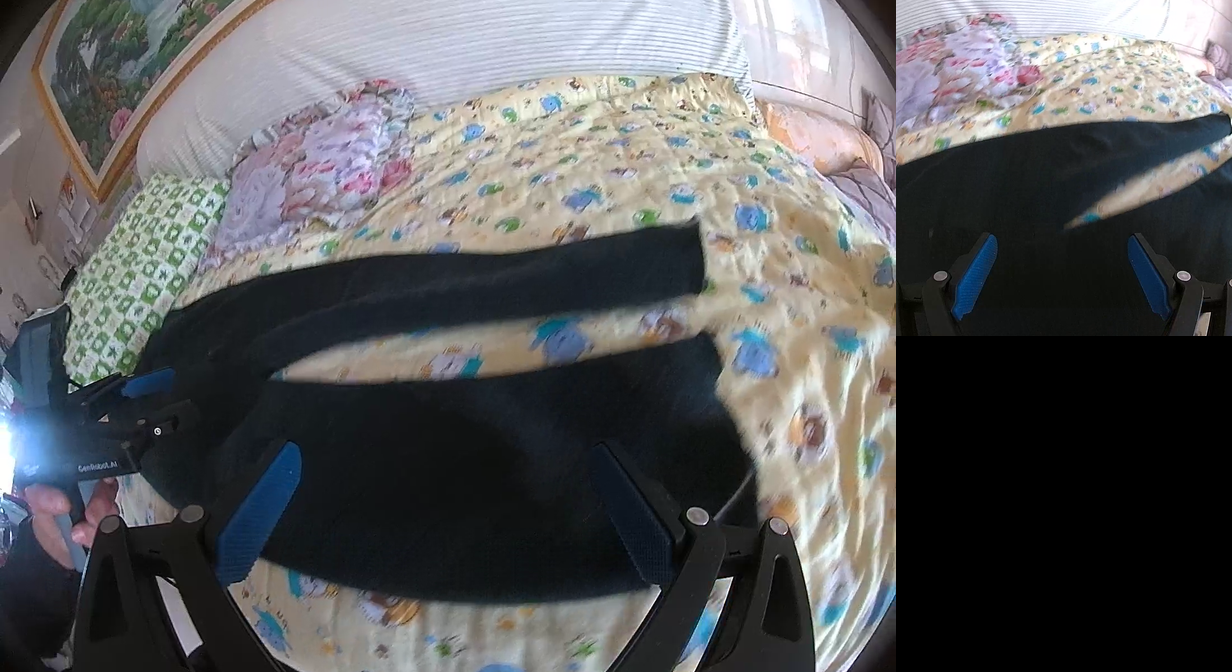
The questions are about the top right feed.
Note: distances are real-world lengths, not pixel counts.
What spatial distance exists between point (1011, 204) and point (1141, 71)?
1.455 feet

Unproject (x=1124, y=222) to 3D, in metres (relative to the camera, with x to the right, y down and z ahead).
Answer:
(0.056, 0.050, 0.173)

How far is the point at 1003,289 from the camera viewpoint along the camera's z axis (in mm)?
135

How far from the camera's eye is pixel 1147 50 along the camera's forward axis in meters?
0.537

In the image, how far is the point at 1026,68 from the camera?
0.376 metres

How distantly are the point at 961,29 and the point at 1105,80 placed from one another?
1.189ft

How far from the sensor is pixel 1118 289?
135 mm

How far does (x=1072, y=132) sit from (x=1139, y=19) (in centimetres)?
63.3

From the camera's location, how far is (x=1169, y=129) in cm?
25.9

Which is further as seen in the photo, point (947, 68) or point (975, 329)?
point (947, 68)

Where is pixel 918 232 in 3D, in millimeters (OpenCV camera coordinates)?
(-154, 65, 162)

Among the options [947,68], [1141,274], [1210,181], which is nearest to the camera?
[1141,274]

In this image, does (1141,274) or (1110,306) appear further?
(1110,306)

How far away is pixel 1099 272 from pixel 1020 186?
0.378 feet

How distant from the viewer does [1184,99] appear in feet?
1.166

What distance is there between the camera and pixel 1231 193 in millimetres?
183

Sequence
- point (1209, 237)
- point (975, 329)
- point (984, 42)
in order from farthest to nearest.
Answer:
point (984, 42) > point (1209, 237) > point (975, 329)

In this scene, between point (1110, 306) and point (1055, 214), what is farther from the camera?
point (1055, 214)

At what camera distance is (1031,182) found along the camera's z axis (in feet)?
0.672

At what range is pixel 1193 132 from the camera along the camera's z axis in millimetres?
248

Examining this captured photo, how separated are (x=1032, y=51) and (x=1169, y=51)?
487mm

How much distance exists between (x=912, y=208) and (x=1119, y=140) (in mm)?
262

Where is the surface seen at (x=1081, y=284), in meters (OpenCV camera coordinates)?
(0.014, 0.092, 0.139)
